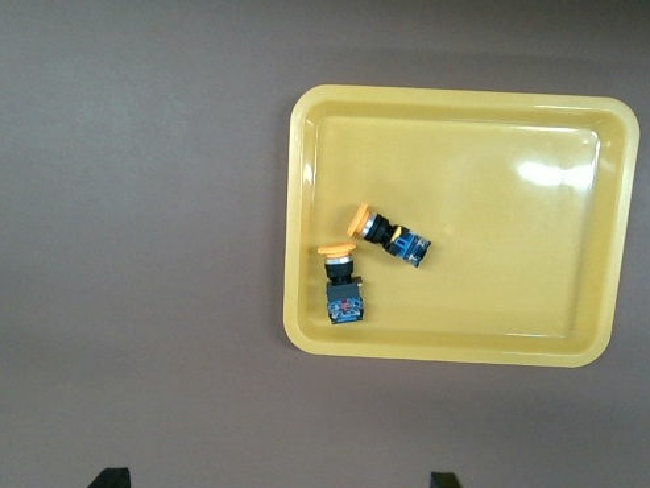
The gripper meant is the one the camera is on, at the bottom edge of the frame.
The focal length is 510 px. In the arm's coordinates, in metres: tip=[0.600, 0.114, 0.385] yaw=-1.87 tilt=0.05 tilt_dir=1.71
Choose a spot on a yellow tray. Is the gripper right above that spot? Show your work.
Yellow tray: pixel (513, 180)
Spot straight below the gripper: (321, 303)
Gap right in the image ~ 0.197 m
Gap up in the image ~ 0.126 m
Image right, in the arm's axes = (cos(yaw), sin(yaw)) = (cos(-1.87), sin(-1.87)) = (-0.295, -0.956)
Image up, in the arm's axes = (-sin(yaw), cos(yaw)) = (0.956, -0.295)
Move = gap right * image right + gap up * image up = 0.197 * (-0.295, -0.956) + 0.126 * (0.956, -0.295) = (0.062, -0.226) m
Target = tip + move = (0.600, 0.114) + (0.062, -0.226) = (0.662, -0.112) m
Length of the move = sqrt(0.062**2 + (-0.226)**2) = 0.234 m
Lined up (within 0.02 m)? 0.234 >= 0.02, so no
